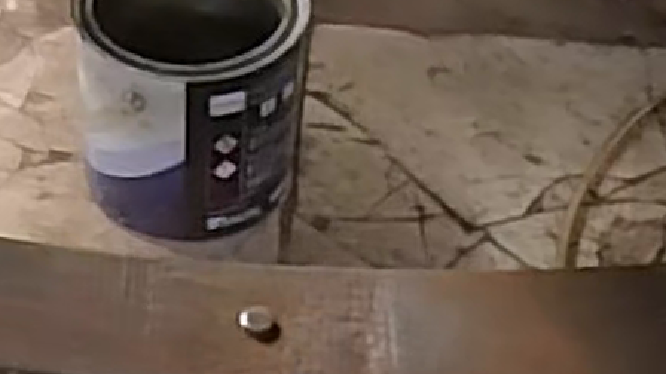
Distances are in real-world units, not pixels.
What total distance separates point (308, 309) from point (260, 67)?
0.878 ft

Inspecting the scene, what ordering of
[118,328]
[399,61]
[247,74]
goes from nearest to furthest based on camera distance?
[118,328] < [247,74] < [399,61]

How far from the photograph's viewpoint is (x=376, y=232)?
803 millimetres

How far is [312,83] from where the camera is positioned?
0.89m

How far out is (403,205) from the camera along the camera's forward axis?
82.4cm

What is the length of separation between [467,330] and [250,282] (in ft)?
0.28

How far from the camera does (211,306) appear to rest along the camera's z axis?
1.482ft

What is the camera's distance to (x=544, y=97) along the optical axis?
891 millimetres

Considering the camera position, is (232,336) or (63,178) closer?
(232,336)

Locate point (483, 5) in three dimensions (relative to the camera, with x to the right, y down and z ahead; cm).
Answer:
(11.7, -14.3, 95.0)

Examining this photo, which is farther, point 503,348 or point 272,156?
point 272,156

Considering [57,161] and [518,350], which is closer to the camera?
[518,350]

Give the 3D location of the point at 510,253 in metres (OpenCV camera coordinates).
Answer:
(0.118, 0.045, 0.800)

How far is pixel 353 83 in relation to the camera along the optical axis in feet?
2.92

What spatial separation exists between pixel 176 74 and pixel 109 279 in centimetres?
24.4

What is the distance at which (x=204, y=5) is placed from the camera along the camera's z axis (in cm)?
81.1

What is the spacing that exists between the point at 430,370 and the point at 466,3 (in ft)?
1.80

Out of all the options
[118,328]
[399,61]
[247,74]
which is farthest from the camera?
[399,61]

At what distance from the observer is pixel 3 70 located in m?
0.87

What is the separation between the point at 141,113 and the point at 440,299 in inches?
11.42

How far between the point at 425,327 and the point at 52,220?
396 mm

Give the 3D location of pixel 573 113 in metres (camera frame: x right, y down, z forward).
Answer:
(0.173, -0.053, 0.880)

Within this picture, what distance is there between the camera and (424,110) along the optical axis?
87.6 cm
